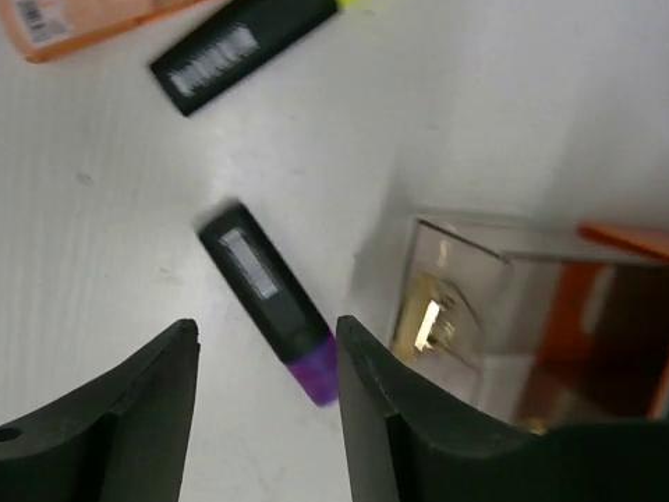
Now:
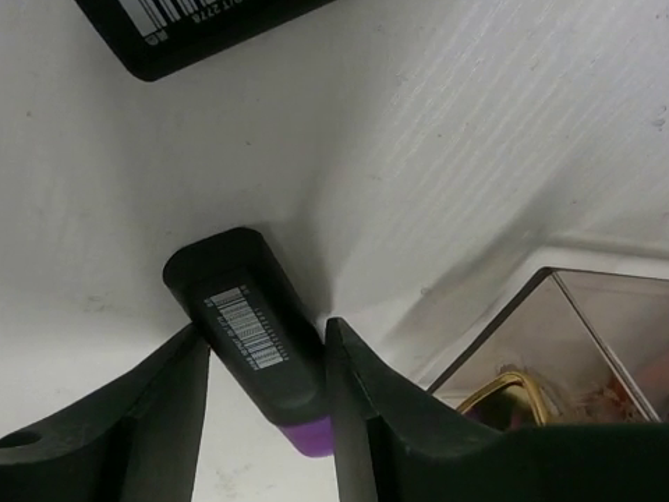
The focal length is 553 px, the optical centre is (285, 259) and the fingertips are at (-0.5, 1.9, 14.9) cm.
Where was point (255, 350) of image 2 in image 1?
[257, 281]
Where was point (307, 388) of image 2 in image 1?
[299, 319]
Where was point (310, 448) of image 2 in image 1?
[313, 391]
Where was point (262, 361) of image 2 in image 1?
[263, 289]
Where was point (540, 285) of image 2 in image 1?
[422, 231]
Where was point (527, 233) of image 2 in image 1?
[400, 204]
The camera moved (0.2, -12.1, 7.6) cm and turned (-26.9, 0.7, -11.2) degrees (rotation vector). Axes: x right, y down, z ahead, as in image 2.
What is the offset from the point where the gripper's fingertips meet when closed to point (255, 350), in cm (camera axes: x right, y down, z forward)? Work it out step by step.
Match in image 1: (257, 281)
Lens distortion: small
Corrected for the turn = (257, 281) rotated by (26.9, -0.7, 11.2) degrees = (270, 0)
Disparity in y = 0 - 350 = -350 px
Pixels from centre = 0 - 259 = -259 px
Depth = (focal length × move down - pixels from centre × move ahead) / disparity = (553 × (-12.1) - (-259) × 7.6) / (-350) = (-6691.3 - (-1968.4)) / (-350) = -4722.9 / (-350) = 13.5 cm
Right of the camera = (x - centre x) × depth / focal length = (255 - 285) × 13.5 / 553 = -0.7 cm
Down from the camera = (y - centre y) × depth / focal length = (350 - 259) × 13.5 / 553 = 2.2 cm
Offset = (right, down, depth) - fingertips = (-0.7, 2.2, 13.5) - (-0.5, 1.9, 14.9) = (-0.2, 0.3, -1.4) cm
Would the fingertips close on that exact spot? yes
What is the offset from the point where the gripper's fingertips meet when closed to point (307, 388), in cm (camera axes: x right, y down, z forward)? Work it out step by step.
Match in image 1: (299, 319)
Lens distortion: small
Corrected for the turn = (299, 319) rotated by (26.9, -0.7, 11.2) degrees = (307, 53)
Disparity in y = 53 - 388 = -335 px
Pixels from centre = 53 - 259 = -206 px
Depth = (focal length × move down - pixels from centre × move ahead) / disparity = (553 × (-12.1) - (-206) × 7.6) / (-335) = (-6691.3 - (-1565.6)) / (-335) = -5125.7 / (-335) = 15.3 cm
Right of the camera = (x - centre x) × depth / focal length = (307 - 285) × 15.3 / 553 = 0.6 cm
Down from the camera = (y - centre y) × depth / focal length = (388 - 259) × 15.3 / 553 = 3.6 cm
Offset = (right, down, depth) - fingertips = (0.6, 3.6, 15.3) - (-0.5, 1.9, 14.9) = (1.1, 1.7, 0.4) cm
Would the fingertips close on that exact spot? maybe
